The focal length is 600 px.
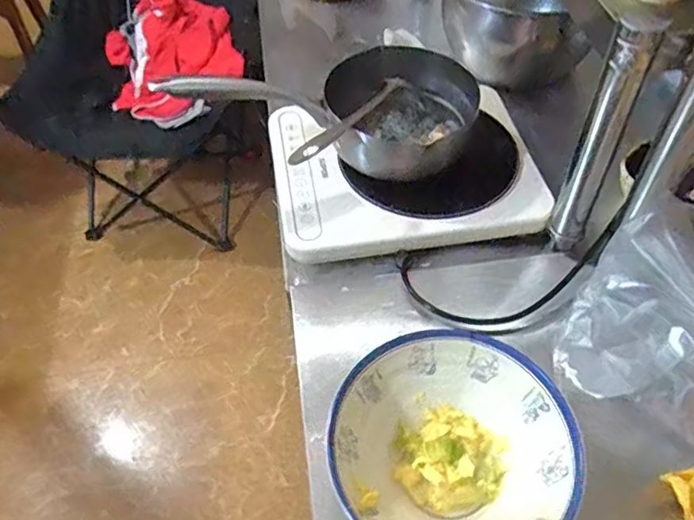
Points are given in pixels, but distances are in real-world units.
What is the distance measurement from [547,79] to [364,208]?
0.386 m

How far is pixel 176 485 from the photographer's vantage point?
123.4 cm

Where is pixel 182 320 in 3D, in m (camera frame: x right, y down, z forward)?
(-0.390, 0.144, 1.421)

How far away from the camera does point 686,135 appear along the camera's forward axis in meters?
0.522

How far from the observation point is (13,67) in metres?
2.034

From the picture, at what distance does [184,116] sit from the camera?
1.476 m

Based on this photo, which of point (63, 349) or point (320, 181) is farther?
point (63, 349)

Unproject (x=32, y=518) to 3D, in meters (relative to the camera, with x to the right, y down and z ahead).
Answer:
(-0.622, 0.512, 1.182)

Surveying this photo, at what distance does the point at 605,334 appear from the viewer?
56.1cm

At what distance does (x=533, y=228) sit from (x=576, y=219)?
0.176 feet

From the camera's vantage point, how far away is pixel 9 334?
4.659 ft

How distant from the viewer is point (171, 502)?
3.978 ft

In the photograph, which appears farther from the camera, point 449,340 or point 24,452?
point 24,452

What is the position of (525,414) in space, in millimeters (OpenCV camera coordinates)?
(153, 133, 513)

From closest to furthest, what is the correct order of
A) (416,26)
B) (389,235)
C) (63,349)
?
(389,235) → (416,26) → (63,349)

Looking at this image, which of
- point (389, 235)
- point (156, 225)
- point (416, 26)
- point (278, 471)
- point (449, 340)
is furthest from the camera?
point (156, 225)

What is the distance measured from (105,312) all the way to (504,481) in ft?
3.830

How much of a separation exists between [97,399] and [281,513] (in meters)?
0.479

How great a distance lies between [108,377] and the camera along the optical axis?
4.412 feet

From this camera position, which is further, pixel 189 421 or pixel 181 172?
pixel 181 172

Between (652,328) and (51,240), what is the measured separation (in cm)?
146.7

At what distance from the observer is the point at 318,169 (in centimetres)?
70.8

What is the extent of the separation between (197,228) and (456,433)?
1.195 m
